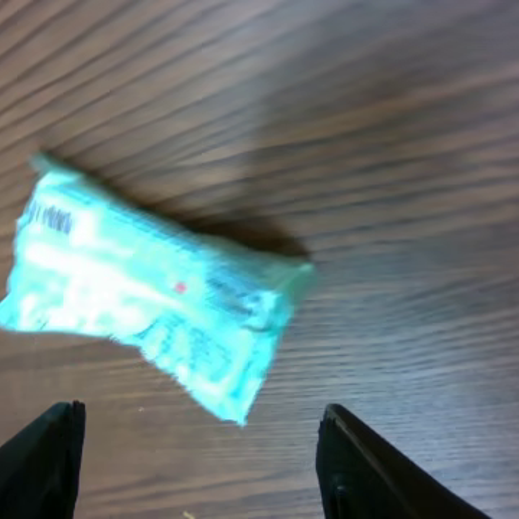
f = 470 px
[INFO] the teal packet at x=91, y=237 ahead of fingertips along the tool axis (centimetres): 9.9
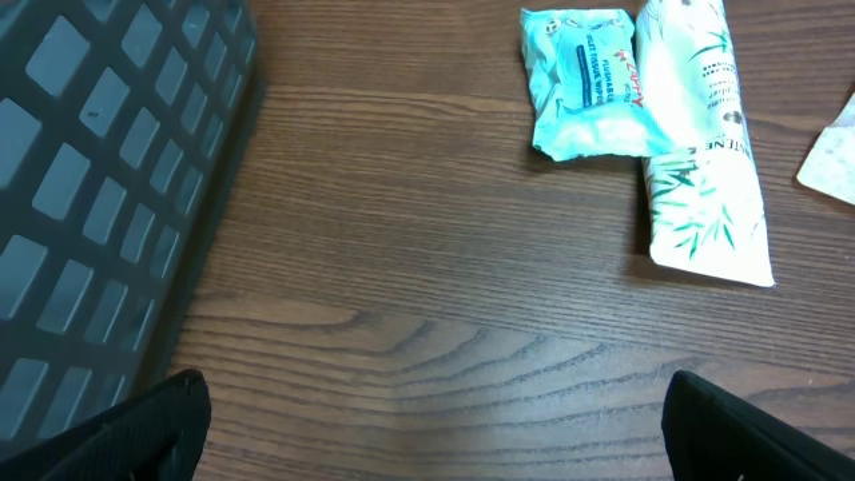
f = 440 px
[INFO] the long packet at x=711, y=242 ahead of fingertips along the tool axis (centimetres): 13.2
